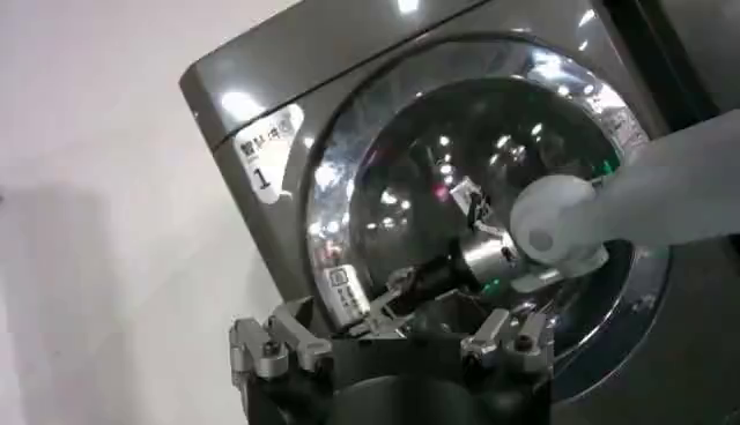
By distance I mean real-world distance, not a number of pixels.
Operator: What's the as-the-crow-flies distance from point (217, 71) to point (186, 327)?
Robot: 1006 mm
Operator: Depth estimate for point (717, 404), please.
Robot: 645 mm
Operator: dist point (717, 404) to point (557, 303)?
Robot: 305 mm
